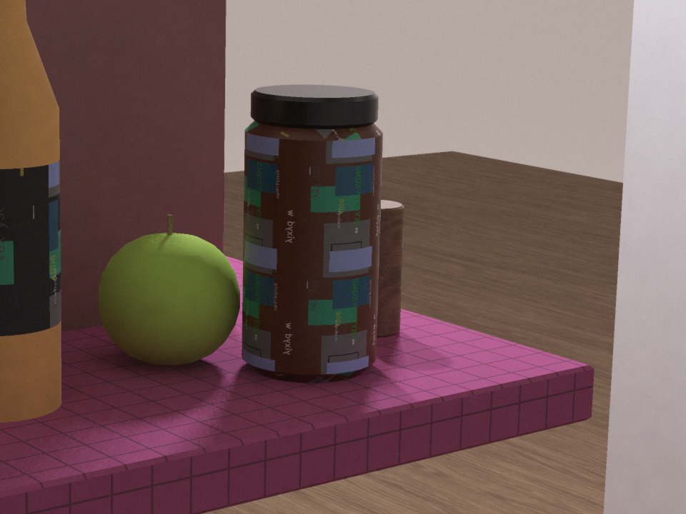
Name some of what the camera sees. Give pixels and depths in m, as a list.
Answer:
- jar (311, 232): 0.820 m

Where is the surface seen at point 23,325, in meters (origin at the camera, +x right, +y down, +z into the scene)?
(-0.143, 0.030, 0.761)

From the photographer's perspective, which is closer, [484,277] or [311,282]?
[311,282]

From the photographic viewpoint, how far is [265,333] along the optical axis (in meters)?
0.84

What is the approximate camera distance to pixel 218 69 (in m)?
0.97

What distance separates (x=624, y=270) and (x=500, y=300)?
222.7cm

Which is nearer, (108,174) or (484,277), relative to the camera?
(108,174)

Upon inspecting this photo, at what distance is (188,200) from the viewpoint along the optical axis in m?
0.97

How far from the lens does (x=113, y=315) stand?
2.763ft

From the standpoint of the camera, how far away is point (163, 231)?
3.163ft

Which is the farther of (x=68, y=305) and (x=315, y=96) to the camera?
(x=68, y=305)

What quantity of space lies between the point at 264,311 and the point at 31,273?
0.419ft

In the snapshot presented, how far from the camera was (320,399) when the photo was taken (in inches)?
32.06

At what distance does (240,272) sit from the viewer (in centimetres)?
108.8

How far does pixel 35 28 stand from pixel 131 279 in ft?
0.49

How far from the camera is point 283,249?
0.82 meters

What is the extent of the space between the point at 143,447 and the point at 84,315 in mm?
214

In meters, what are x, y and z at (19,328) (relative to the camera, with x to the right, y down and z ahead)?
(-0.144, 0.032, 0.760)
